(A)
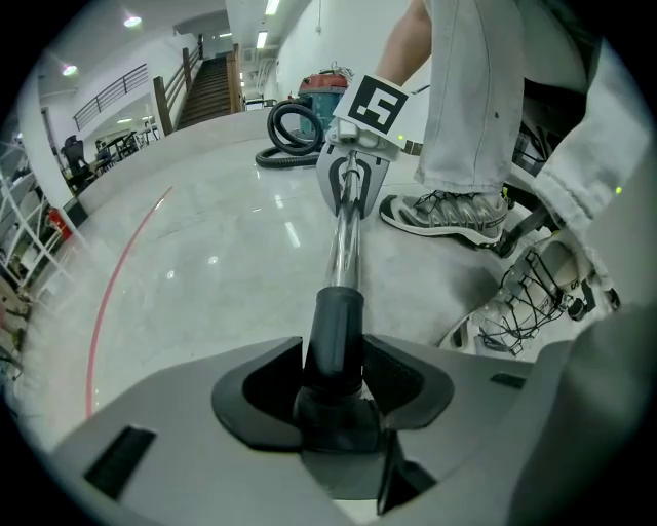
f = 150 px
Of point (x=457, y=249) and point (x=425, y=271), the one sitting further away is point (x=457, y=249).
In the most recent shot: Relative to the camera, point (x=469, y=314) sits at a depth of 6.6 inches.
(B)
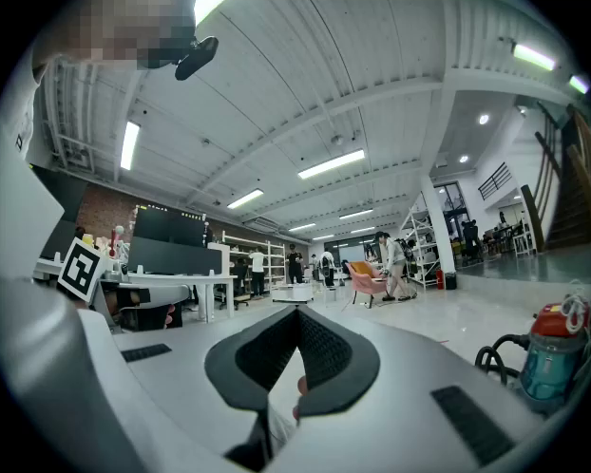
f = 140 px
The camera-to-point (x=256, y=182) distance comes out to 132.2 inches.
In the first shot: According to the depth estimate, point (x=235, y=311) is 7.1 inches from the camera.
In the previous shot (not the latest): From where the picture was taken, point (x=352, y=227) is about 7.6 inches away.
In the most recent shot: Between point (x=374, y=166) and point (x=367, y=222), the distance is 115.6 inches.
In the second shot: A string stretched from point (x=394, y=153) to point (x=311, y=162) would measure 72.8 inches.
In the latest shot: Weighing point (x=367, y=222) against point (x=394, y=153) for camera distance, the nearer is point (x=394, y=153).
